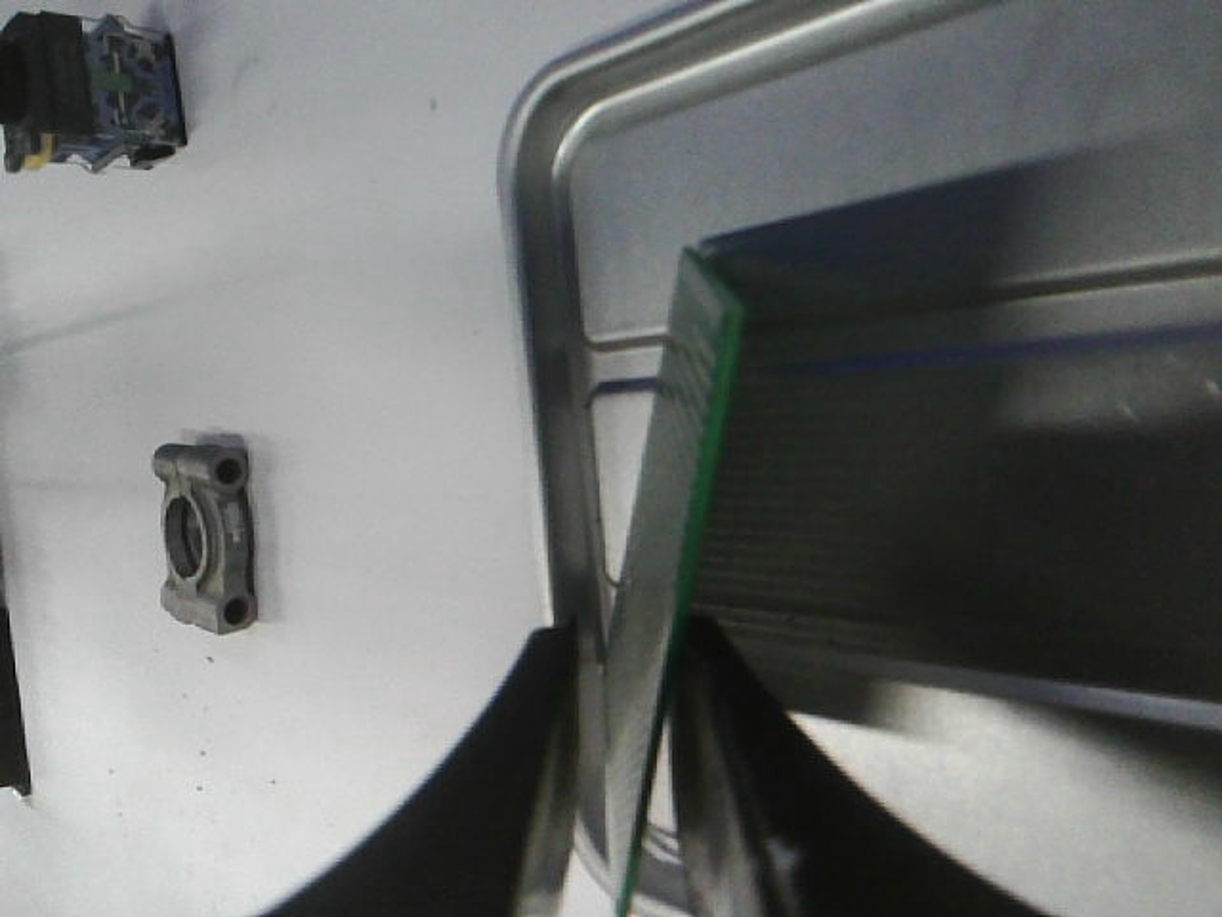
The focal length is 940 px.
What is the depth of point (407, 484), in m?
0.219
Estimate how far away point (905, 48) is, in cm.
12.7
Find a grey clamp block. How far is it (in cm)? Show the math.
Position in the image: (205, 507)
Endpoints: (200, 446), (210, 629)
Span in pixels = sqrt((210 - 200)**2 + (629 - 446)**2) = 183 px
Physical span ~ 5.2 cm
Depth = focal length * physical span / span in pixels = 940 * 5.2 / 183 = 26.7 cm
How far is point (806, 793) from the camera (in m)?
0.076
